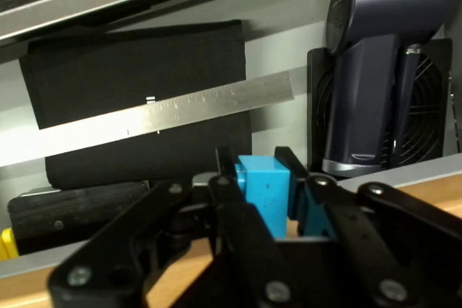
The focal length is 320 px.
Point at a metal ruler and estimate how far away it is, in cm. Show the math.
Location: (136, 122)
Endpoints: (132, 107), (139, 135)
Size in pixels = sqrt((139 - 132)^2 + (135 - 107)^2) = 29 px
True size: about 2.7 cm
Distance = focal length * true size / size in pixels = 320 * 2.7 / 29 = 29.8 cm
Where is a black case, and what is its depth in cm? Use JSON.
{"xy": [136, 65], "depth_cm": 29.3}
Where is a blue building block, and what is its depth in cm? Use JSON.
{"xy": [268, 196], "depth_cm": 14.1}
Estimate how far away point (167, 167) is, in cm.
30.4
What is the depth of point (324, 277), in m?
0.081
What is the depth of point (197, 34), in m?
0.287
